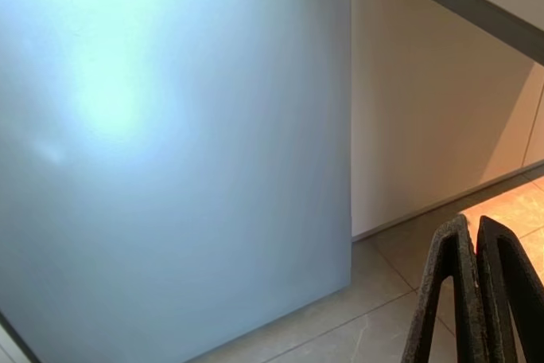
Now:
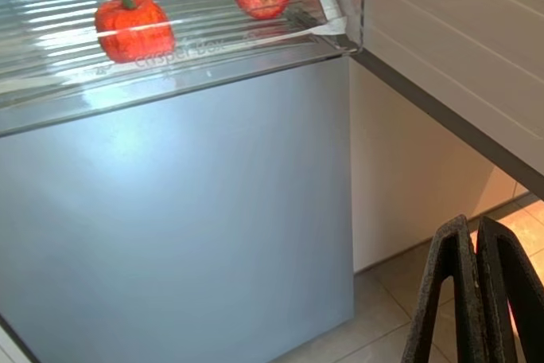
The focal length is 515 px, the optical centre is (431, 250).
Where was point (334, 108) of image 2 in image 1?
[334, 36]
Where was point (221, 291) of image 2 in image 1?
[205, 242]
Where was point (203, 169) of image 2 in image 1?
[185, 92]
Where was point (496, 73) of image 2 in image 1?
out of view
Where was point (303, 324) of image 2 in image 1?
[295, 288]
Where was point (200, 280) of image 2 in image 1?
[181, 226]
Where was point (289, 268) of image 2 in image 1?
[281, 221]
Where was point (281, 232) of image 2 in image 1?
[273, 177]
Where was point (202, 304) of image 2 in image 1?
[184, 255]
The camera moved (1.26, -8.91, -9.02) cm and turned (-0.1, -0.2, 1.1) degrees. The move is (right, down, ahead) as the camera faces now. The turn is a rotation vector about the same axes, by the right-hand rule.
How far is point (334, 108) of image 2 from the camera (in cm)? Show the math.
Same point in image 1: (334, 36)
Lens distortion: small
Without the rotation = (334, 36) rotated by (0.1, 0.2, -1.1) degrees = (332, 37)
Parallax in y = 37 - 108 = -71 px
Pixels from centre = 37 - 250 = -213 px
Depth = (focal length * move down - pixels from centre * move ahead) / parallax = (515 * (-8.91) - (-213) * (-9.02)) / (-71) = (-4588.65 - 1921.26) / (-71) = -6509.91 / (-71) = 91.7 cm
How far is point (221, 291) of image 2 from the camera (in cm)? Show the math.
Same point in image 1: (205, 242)
Lens distortion: small
Without the rotation = (205, 242) rotated by (0.1, 0.2, -1.1) degrees = (207, 245)
Parallax in y = 245 - 291 = -46 px
Pixels from centre = 245 - 250 = -5 px
Depth = (focal length * move down - pixels from centre * move ahead) / parallax = (515 * (-8.91) - (-5) * (-9.02)) / (-46) = (-4588.65 - 45.1) / (-46) = -4633.75 / (-46) = 100.7 cm
